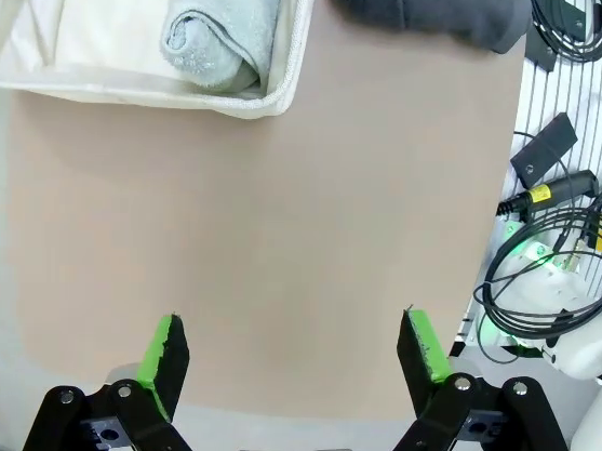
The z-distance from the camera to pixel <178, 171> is 40 cm.
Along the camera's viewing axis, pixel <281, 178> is 41 cm out.
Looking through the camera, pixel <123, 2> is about 33 cm away.
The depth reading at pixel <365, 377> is 49 cm.
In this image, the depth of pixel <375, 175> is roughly 42 cm.
